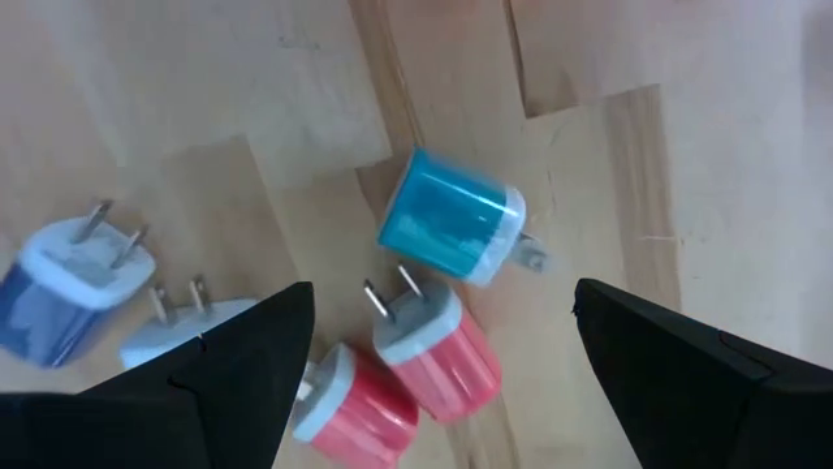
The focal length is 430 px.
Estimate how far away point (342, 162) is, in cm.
14.2
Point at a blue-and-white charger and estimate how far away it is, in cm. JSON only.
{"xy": [65, 287], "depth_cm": 12.3}
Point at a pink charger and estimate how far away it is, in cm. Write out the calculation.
Position in the image: (436, 344)
Endpoints: (399, 298), (476, 409)
Span in the image = √((476 - 399)² + (409 - 298)²) = 135 px
Physical span ≈ 4.4 cm
Depth = focal length × physical span / span in the image = 430 × 4.4 / 135 = 14.0 cm
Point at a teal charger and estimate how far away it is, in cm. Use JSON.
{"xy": [449, 235], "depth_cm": 12.0}
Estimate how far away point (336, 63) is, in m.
0.132
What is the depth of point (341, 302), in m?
0.157
